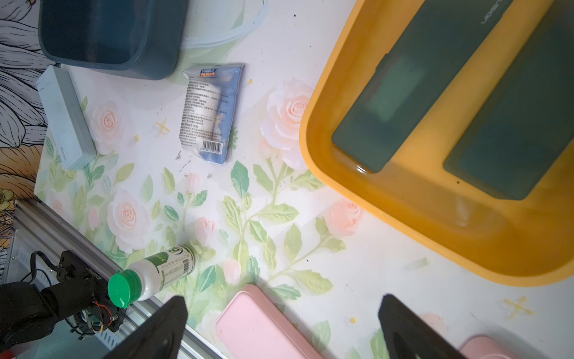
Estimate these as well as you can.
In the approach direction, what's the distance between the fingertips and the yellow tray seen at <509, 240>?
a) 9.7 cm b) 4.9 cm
a) 9.7 cm
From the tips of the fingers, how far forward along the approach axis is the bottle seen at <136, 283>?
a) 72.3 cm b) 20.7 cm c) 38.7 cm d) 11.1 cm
d) 11.1 cm
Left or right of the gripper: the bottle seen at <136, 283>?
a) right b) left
b) left
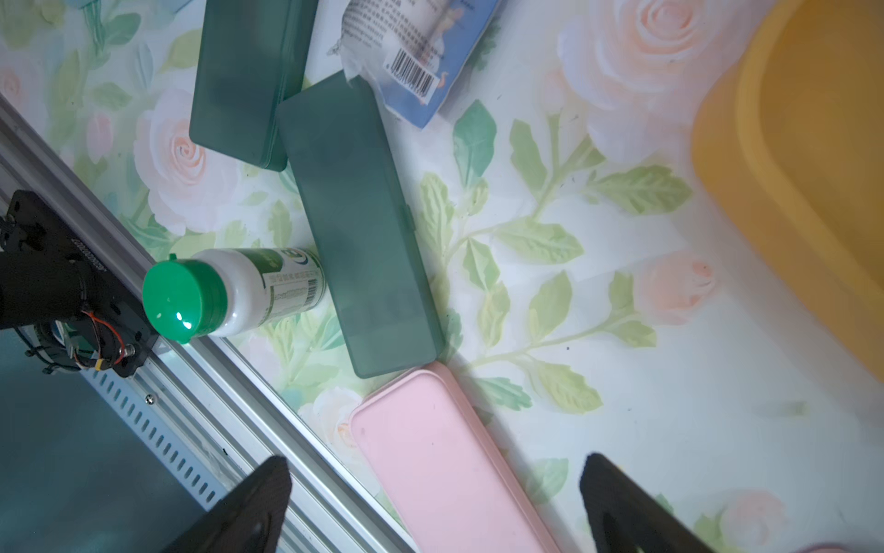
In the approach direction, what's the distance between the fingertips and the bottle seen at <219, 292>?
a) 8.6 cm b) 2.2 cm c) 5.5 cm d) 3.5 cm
a) 8.6 cm
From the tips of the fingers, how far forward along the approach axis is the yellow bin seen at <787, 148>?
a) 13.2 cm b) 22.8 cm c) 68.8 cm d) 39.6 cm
a) 13.2 cm
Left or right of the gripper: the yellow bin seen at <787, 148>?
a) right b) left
a) right
